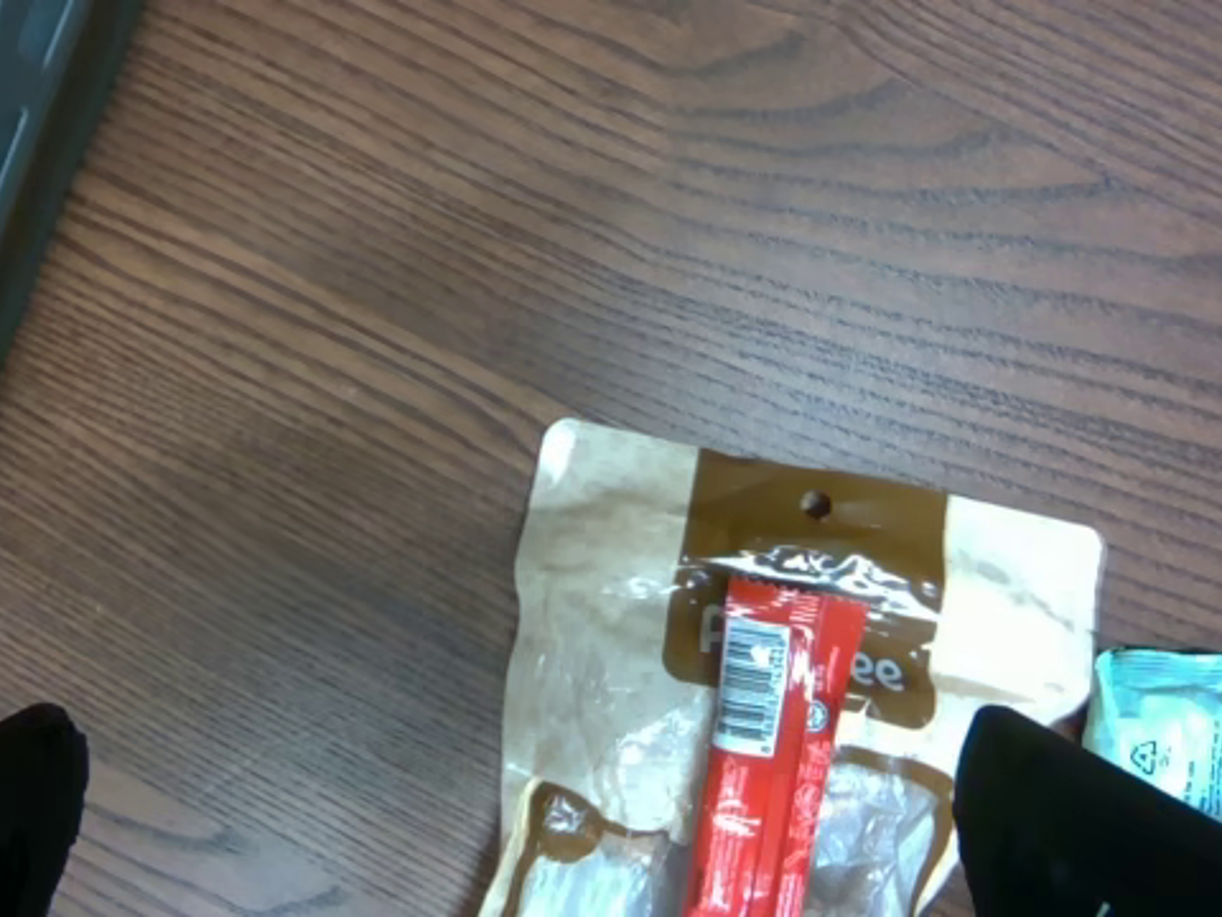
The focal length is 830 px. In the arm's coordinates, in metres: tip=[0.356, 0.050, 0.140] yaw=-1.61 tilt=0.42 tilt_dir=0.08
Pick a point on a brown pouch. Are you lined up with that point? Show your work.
Brown pouch: pixel (660, 518)
Going straight down, the gripper lands at: (530, 557)
Gap right in the picture ≈ 0.037 m
Gap up in the picture ≈ 0.011 m
Picture right, in the arm's axes = (cos(yaw), sin(yaw)) = (cos(-1.61), sin(-1.61)) = (-0.039, -0.999)
Picture up, in the arm's axes = (-sin(yaw), cos(yaw)) = (0.999, -0.039)
Move = gap right × picture right + gap up × picture up = 0.037 × (-0.039, -0.999) + 0.011 × (0.999, -0.039) = (0.010, -0.037) m
New position = tip + move = (0.356, 0.050) + (0.010, -0.037) = (0.366, 0.013) m
Length of the move = √(0.010² + (-0.037)²) = 0.038 m
Lined up (within 0.02 m)? 0.038 ≥ 0.02, so no
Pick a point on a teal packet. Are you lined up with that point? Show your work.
Teal packet: pixel (1202, 722)
Going straight down, the gripper lands at: (530, 557)
Gap right in the picture ≈ 0.179 m
Gap up in the picture ≈ -0.039 m
Picture right, in the arm's axes = (cos(yaw), sin(yaw)) = (cos(-1.61), sin(-1.61)) = (-0.039, -0.999)
Picture up, in the arm's axes = (-sin(yaw), cos(yaw)) = (0.999, -0.039)
Move = gap right × picture right + gap up × picture up = 0.179 × (-0.039, -0.999) + (-0.039) × (0.999, -0.039) = (-0.046, -0.177) m
New position = tip + move = (0.356, 0.050) + (-0.046, -0.177) = (0.310, -0.127) m
Length of the move = √((-0.046)² + (-0.177)²) = 0.183 m
Lined up (within 0.02 m)? 0.183 ≥ 0.02, so no
